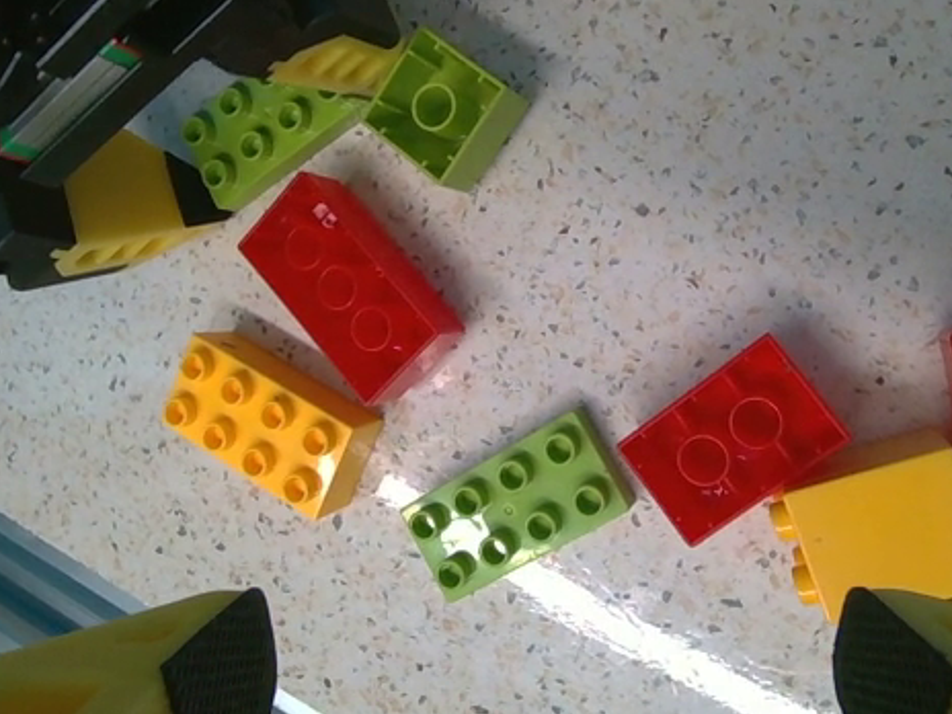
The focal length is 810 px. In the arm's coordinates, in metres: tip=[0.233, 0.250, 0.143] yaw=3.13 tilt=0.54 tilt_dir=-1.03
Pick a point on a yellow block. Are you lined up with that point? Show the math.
Yellow block: at (278, 425)
Going straight down, the gripper lands at: (689, 469)
Gap right in the image ≈ -0.121 m
Gap up in the image ≈ 0.008 m
Image right, in the arm's axes = (cos(yaw), sin(yaw)) = (cos(3.13), sin(3.13)) = (-1.000, 0.012)
Image up, in the arm's axes = (-sin(yaw), cos(yaw)) = (-0.012, -1.000)
Move = gap right × image right + gap up × image up = -0.121 × (-1.000, 0.012) + 0.008 × (-0.012, -1.000) = (0.121, -0.009) m
Target = tip + move = (0.233, 0.250) + (0.121, -0.009) = (0.354, 0.241) m
Distance to move = √(0.121² + (-0.009)²) = 0.121 m
Lined up (within 0.02 m)? 0.121 ≥ 0.02, so no
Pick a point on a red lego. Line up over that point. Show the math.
Red lego: at (368, 308)
Going straight down, the gripper lands at: (689, 469)
Gap right in the image ≈ -0.089 m
Gap up in the image ≈ 0.042 m
Image right, in the arm's axes = (cos(yaw), sin(yaw)) = (cos(3.13), sin(3.13)) = (-1.000, 0.012)
Image up, in the arm's axes = (-sin(yaw), cos(yaw)) = (-0.012, -1.000)
Move = gap right × image right + gap up × image up = -0.089 × (-1.000, 0.012) + 0.042 × (-0.012, -1.000) = (0.088, -0.043) m
Target = tip + move = (0.233, 0.250) + (0.088, -0.043) = (0.321, 0.207) m
Distance to move = √(0.088² + (-0.043)²) = 0.098 m
Lined up to begin with (within 0.02 m)? 0.098 ≥ 0.02, so no
